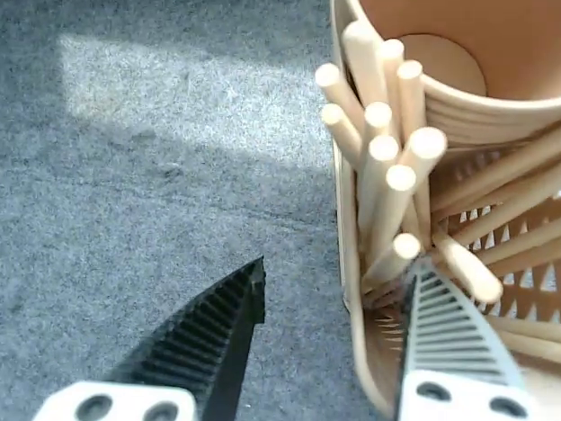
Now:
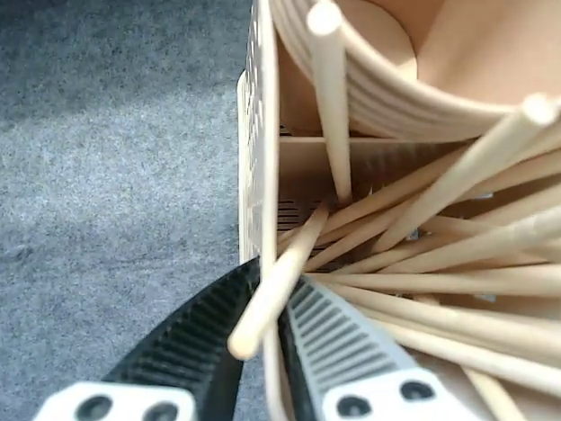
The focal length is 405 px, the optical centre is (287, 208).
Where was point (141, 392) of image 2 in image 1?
on the gripper
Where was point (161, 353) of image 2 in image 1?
on the gripper
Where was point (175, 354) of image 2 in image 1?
on the gripper
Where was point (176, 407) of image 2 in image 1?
on the gripper
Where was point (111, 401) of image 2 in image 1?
on the gripper
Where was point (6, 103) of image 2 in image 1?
out of view
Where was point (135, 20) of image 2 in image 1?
out of view
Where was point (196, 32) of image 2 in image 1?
out of view
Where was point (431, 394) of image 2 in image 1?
on the gripper
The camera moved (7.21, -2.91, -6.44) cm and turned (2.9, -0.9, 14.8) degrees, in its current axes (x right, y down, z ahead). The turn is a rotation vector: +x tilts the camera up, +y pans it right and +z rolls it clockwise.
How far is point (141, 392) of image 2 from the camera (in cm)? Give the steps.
Same point in image 1: it moves with the camera, so can't triangulate
Estimated depth ~ 7.5 cm
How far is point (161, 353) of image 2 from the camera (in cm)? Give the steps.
Same point in image 1: it moves with the camera, so can't triangulate
Estimated depth ~ 8.9 cm
